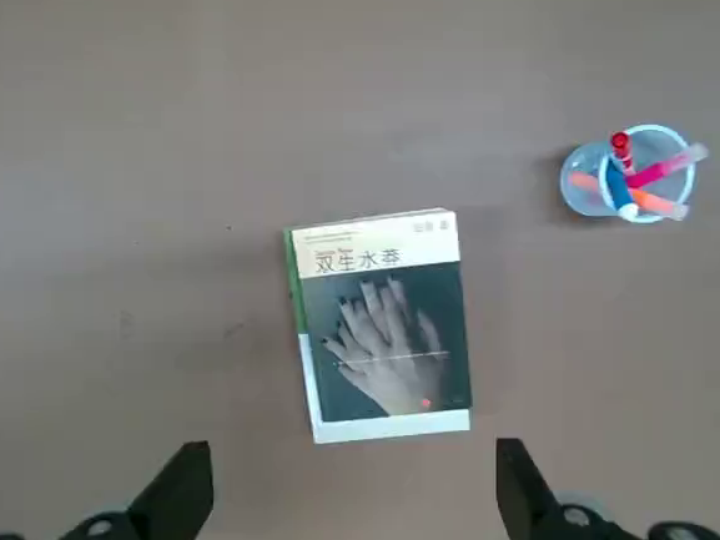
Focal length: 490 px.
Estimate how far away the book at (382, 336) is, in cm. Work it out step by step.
Real span ≈ 24.3 cm
Endpoints: (369, 217), (393, 435)
Span in the image = √((393 - 369)² + (435 - 217)²) = 219 px
Distance = focal length × real span / span in the image = 490 × 24.3 / 219 = 54.4 cm
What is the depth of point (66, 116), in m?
0.517
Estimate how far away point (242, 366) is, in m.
0.560
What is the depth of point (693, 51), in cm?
52.5
